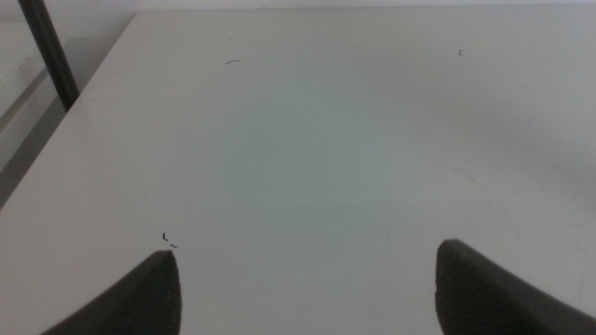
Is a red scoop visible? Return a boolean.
false
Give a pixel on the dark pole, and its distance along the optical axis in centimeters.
(51,51), 38.7 centimeters
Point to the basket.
no basket visible
